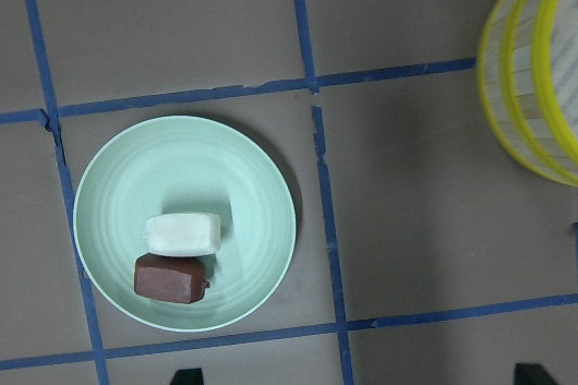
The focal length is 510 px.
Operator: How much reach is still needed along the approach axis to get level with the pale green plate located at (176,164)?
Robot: 31.8 cm
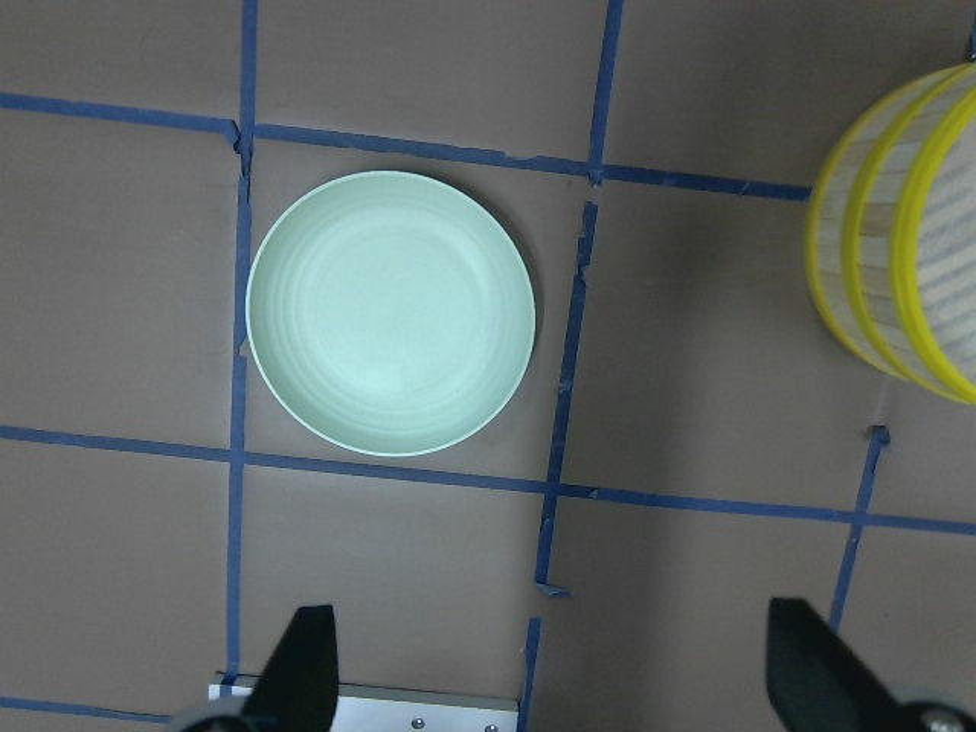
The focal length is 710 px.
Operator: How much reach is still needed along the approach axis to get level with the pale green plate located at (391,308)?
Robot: 36.0 cm
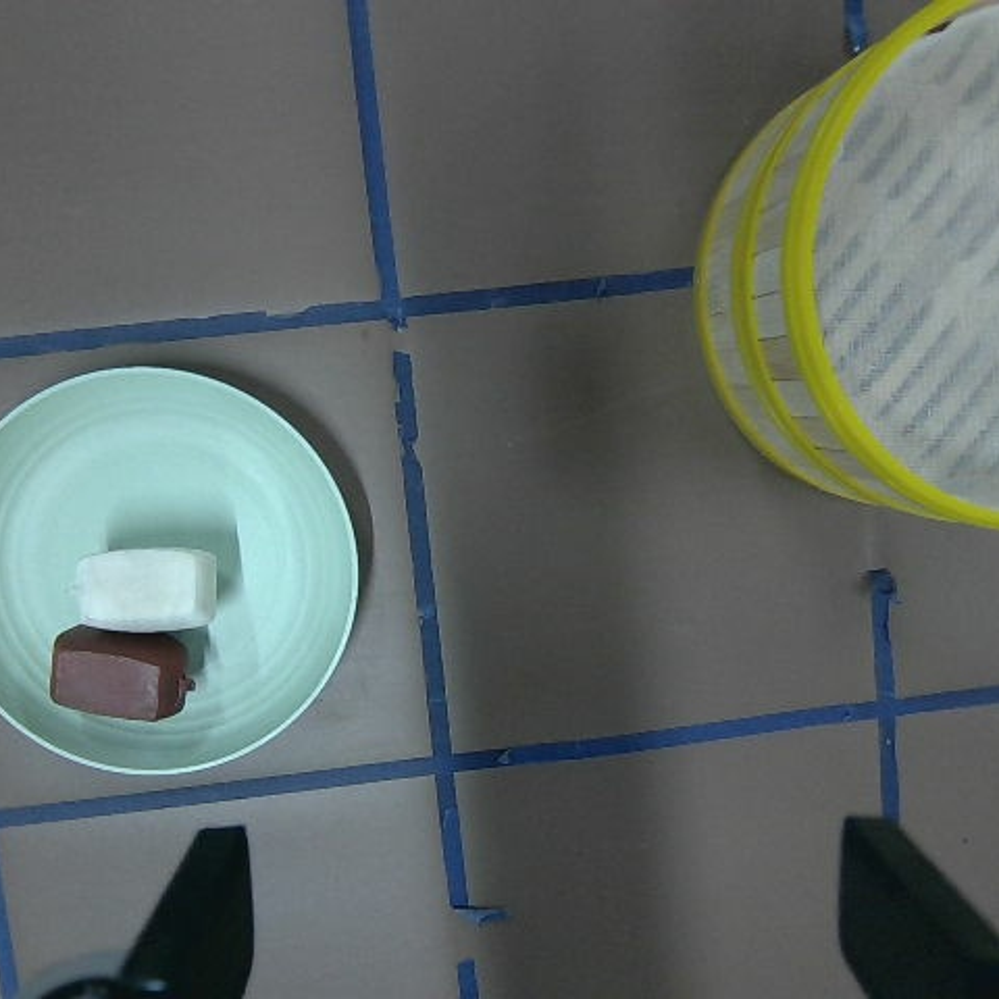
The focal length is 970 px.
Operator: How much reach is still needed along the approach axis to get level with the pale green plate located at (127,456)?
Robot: 32.6 cm
